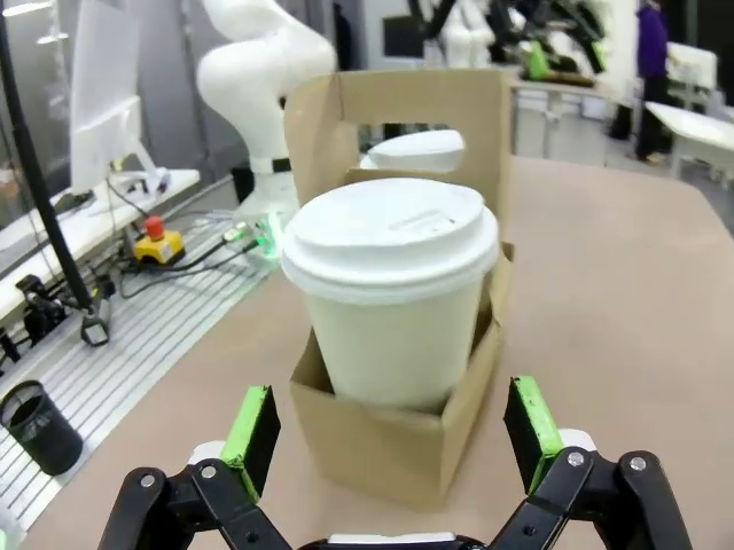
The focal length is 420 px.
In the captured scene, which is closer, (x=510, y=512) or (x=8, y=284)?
(x=510, y=512)

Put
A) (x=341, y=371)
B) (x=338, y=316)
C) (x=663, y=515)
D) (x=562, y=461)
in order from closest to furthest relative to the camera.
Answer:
(x=663, y=515) < (x=562, y=461) < (x=338, y=316) < (x=341, y=371)

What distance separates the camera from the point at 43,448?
36.1cm

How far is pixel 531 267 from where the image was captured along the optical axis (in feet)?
1.405

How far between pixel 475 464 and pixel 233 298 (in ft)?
1.763

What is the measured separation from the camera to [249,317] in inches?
15.64

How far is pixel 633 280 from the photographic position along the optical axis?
0.388 meters

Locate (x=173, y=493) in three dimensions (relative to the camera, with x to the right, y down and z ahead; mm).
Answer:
(-47, 51, 85)

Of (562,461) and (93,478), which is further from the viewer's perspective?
(93,478)

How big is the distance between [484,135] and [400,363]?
10.8 centimetres

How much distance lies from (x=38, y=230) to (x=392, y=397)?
3.365ft

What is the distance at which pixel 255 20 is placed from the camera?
0.565 meters

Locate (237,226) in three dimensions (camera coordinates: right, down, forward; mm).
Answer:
(-250, -113, 779)

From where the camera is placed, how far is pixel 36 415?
35.4cm

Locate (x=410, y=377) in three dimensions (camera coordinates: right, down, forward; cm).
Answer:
(1.8, 4.0, 17.4)

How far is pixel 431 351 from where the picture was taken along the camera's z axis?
0.167 m

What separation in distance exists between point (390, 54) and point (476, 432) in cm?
301.2

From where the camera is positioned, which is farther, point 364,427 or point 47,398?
point 47,398

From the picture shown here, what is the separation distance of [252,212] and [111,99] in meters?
0.479

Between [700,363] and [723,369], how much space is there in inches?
1.02

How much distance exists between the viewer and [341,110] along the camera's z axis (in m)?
0.192

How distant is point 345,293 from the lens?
0.469 ft

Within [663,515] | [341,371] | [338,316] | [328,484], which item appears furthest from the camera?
[328,484]
